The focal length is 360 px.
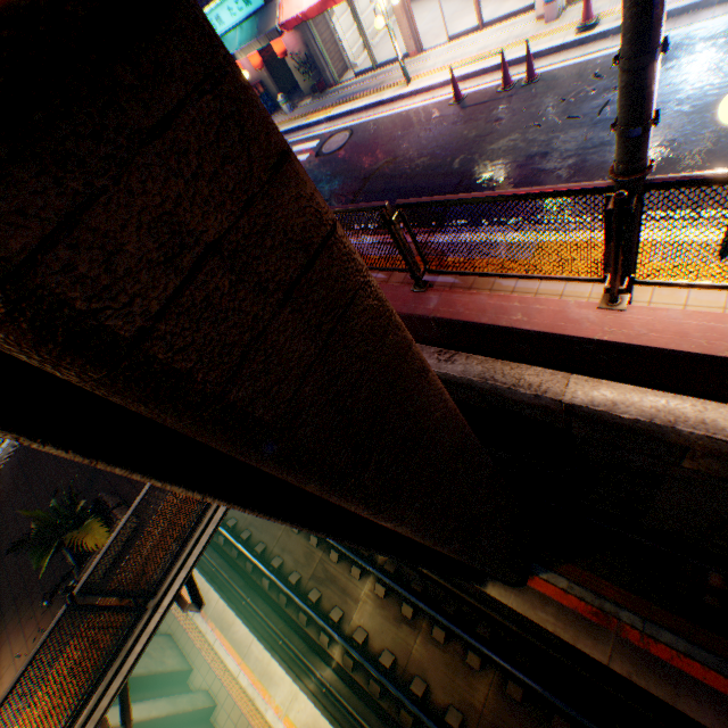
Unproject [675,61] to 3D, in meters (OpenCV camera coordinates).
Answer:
(5.90, -5.73, 6.90)

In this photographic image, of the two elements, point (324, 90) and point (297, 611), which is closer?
point (297, 611)

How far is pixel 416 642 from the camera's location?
10.0m

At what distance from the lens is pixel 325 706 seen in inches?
376

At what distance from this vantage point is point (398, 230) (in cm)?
463

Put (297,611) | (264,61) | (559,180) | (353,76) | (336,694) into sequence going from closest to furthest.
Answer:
(559,180), (336,694), (297,611), (353,76), (264,61)

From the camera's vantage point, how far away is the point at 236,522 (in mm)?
14961

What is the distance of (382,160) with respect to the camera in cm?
1027

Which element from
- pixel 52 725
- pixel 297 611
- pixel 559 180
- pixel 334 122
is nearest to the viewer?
pixel 52 725

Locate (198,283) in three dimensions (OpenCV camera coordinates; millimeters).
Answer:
(-669, -324, 1472)

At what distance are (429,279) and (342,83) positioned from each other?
42.7 ft

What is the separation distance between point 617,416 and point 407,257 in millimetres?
3013

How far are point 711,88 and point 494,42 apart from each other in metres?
6.57

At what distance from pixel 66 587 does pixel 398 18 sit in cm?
1657

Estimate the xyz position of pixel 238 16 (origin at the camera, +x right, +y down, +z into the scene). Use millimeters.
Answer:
(-4797, -13261, 13891)

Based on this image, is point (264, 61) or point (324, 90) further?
point (264, 61)

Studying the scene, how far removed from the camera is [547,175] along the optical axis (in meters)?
6.90

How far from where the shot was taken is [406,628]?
10.3 meters

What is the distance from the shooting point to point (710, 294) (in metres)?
4.30

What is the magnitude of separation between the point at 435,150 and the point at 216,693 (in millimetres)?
16229

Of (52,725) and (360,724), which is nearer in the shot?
(52,725)

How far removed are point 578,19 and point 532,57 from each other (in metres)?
1.24

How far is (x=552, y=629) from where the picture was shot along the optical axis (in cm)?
796
